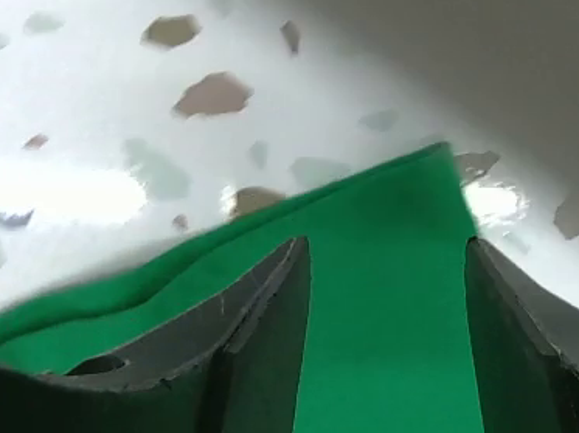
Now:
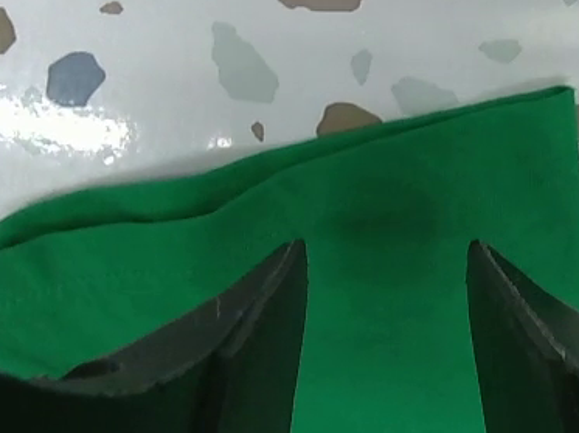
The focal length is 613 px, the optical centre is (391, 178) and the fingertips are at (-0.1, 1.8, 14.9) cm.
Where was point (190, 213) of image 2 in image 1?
[128, 304]
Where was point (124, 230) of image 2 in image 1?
[75, 326]
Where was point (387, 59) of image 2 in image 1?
[281, 145]
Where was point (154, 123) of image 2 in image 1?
[88, 230]
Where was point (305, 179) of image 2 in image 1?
[225, 260]
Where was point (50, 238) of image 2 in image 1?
[16, 341]
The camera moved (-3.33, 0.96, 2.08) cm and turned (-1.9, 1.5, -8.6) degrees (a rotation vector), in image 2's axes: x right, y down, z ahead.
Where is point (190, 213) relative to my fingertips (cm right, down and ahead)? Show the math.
Same point in image 1: (128, 304)
Lens distortion: small
With the camera's turn undone = (128, 304) rotated by (1.9, -1.5, 8.6) degrees = (96, 242)
Shift in x = 96 - 190 = -94 px
Pixels from centre = 96 - 391 = -295 px
Depth = (focal length × move right - pixels from centre × move ahead) / shift = (613 × (-3.33) - (-295) × 2.08) / (-94) = (-2041.29 - (-613.6)) / (-94) = -1427.69 / (-94) = 15.2 cm
Right of the camera = (x - centre x) × depth / focal length = (190 - 391) × 15.2 / 613 = -5.0 cm
Down from the camera = (y - centre y) × depth / focal length = (213 - 178) × 15.2 / 613 = 0.9 cm
From the fingertips = (right, down, depth) - fingertips = (-5.0, 0.9, 15.2) - (-0.1, 1.8, 14.9) = (-4.9, -0.9, 0.3) cm
Between the fingers? maybe
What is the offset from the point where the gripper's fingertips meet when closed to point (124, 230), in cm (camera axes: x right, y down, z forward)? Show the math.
Same point in image 1: (75, 326)
Lens distortion: small
With the camera's turn undone = (75, 326) rotated by (1.9, -1.5, 8.6) degrees = (39, 256)
Shift in x = 39 - 124 = -85 px
Pixels from centre = 39 - 391 = -352 px
Depth = (focal length × move right - pixels from centre × move ahead) / shift = (613 × (-3.33) - (-352) × 2.08) / (-85) = (-2041.29 - (-732.16)) / (-85) = -1309.13 / (-85) = 15.4 cm
Right of the camera = (x - centre x) × depth / focal length = (124 - 391) × 15.4 / 613 = -6.7 cm
Down from the camera = (y - centre y) × depth / focal length = (230 - 178) × 15.4 / 613 = 1.3 cm
From the fingertips = (right, down, depth) - fingertips = (-6.7, 1.3, 15.4) - (-0.1, 1.8, 14.9) = (-6.6, -0.5, 0.5) cm
Between the fingers? no
